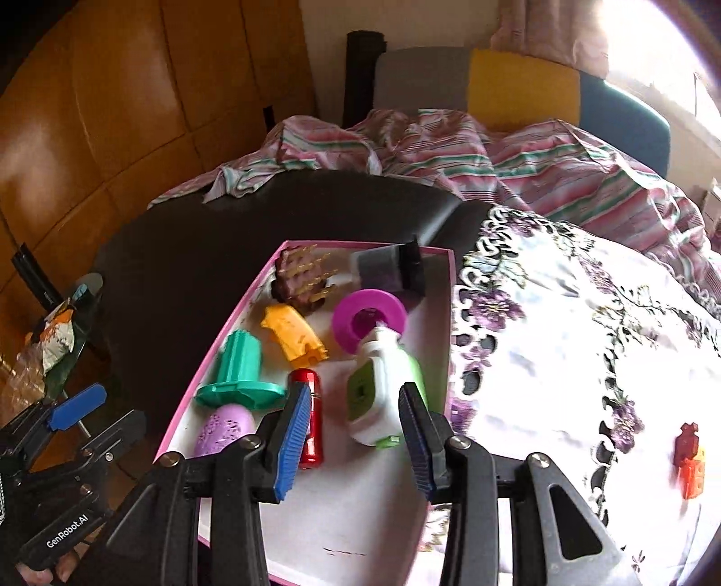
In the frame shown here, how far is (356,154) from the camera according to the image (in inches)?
22.55

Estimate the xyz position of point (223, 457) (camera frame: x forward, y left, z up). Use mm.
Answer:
(68, 39, -42)

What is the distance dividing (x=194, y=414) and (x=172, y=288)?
0.779ft

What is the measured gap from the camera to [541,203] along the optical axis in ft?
1.552

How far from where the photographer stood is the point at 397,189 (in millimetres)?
457

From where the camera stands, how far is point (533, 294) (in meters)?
0.258

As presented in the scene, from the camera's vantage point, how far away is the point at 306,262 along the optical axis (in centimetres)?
24.1

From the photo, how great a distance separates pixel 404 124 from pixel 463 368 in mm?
833

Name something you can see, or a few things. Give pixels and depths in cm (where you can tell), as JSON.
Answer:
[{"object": "pink tray", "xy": [225, 334], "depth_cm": 23.3}, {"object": "red bottle", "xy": [315, 418]}, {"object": "white-and-green punch", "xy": [383, 397], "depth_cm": 14.9}]

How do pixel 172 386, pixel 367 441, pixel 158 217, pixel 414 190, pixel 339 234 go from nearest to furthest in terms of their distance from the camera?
pixel 367 441
pixel 172 386
pixel 339 234
pixel 414 190
pixel 158 217

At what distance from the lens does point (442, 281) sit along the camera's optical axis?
258 mm

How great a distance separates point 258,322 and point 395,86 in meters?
1.016

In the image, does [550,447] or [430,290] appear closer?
[550,447]

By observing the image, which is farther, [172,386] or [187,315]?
[187,315]

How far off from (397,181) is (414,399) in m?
0.480

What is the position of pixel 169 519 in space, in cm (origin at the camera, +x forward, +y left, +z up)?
(4.2, 4.5, -4.9)

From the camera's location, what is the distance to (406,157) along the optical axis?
0.595 meters

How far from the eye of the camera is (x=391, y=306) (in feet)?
0.686
